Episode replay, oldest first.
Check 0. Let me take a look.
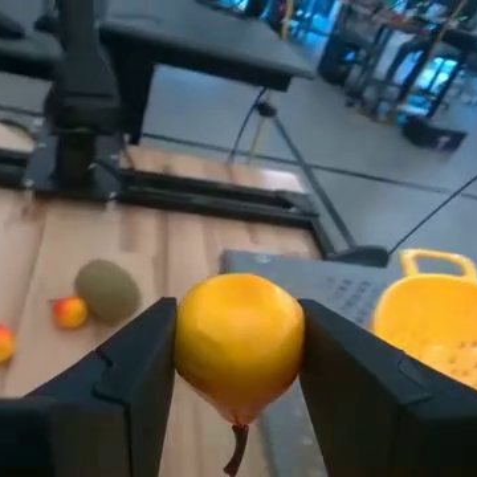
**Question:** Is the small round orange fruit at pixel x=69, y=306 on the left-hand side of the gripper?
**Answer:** Yes

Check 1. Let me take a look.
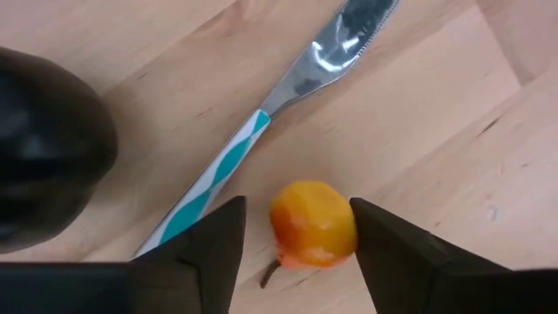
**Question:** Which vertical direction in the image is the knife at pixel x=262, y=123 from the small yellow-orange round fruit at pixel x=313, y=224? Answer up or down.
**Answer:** Up

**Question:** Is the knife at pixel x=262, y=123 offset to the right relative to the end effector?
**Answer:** No

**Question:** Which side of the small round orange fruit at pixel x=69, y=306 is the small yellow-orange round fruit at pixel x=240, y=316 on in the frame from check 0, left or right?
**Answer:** Right

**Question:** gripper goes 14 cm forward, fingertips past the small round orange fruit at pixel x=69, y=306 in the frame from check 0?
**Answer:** No

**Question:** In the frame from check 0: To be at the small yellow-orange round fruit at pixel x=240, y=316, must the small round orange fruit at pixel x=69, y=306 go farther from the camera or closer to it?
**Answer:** Closer

